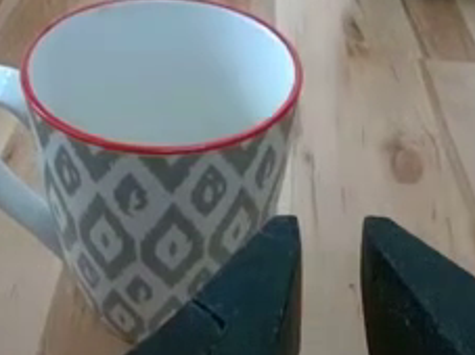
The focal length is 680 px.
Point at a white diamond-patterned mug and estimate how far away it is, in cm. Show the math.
Pixel: (153, 86)
Opposite edges: (29, 231), (257, 18)
Span in the image = sqrt((257 - 29)**2 + (231 - 18)**2) = 312 px
Real span ~ 10.9 cm
Depth = focal length * real span / span in the image = 680 * 10.9 / 312 = 23.8 cm
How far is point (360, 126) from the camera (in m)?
0.36
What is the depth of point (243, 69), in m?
0.23
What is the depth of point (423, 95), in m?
0.39
